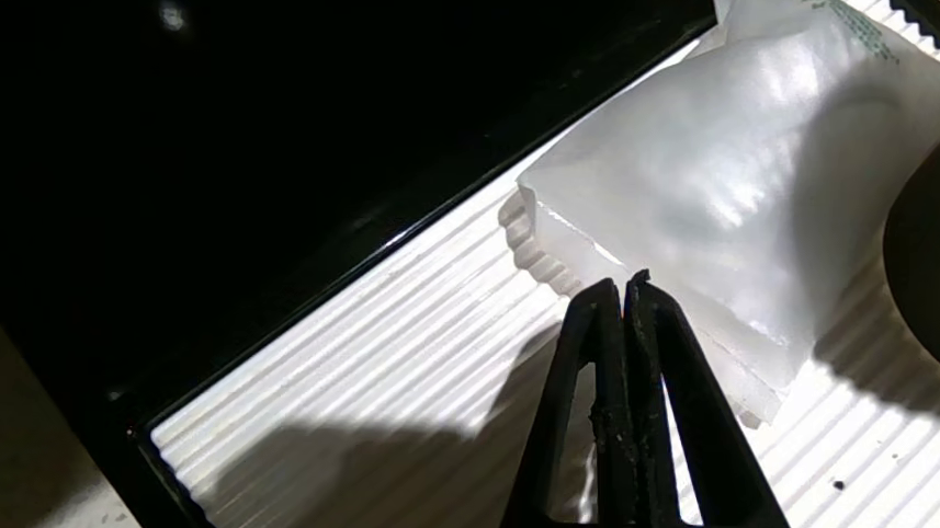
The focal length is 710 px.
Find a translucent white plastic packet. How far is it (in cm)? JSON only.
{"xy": [724, 179], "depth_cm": 13.9}
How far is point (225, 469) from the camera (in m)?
0.132
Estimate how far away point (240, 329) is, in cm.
14.1
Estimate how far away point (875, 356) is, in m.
0.146
